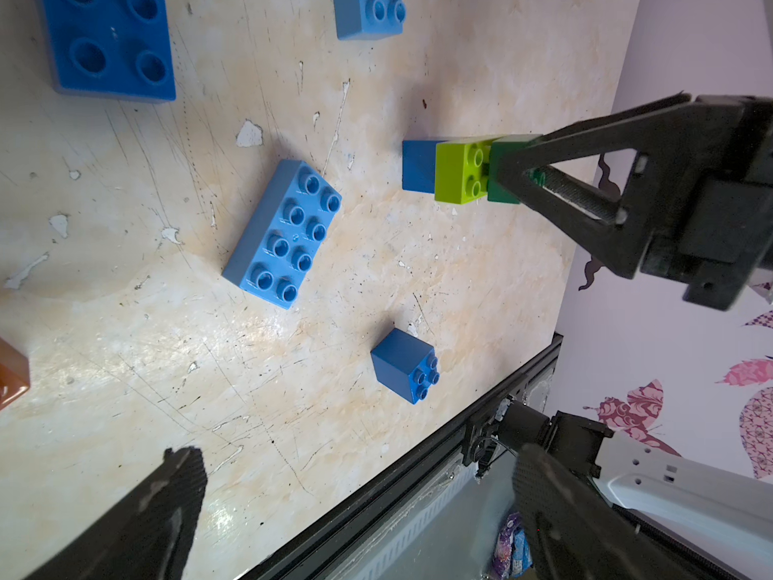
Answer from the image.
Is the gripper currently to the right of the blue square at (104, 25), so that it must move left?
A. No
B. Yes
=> B
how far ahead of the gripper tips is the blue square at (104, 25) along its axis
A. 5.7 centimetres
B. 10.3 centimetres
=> A
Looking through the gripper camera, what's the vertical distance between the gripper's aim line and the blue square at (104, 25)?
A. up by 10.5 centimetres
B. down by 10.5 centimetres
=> A
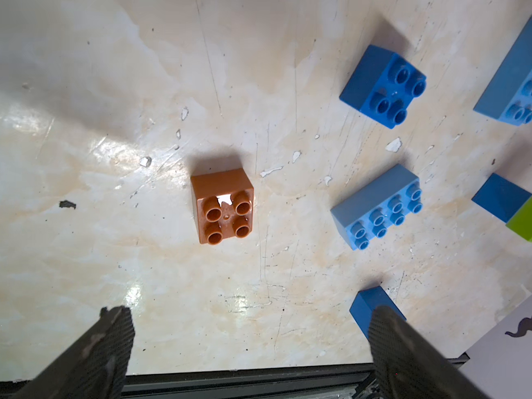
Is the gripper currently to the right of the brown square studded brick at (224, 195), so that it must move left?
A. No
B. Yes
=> B
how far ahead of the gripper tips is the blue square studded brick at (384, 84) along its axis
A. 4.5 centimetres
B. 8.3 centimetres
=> B
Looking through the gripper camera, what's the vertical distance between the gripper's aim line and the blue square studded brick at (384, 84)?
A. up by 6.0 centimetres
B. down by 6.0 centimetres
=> A
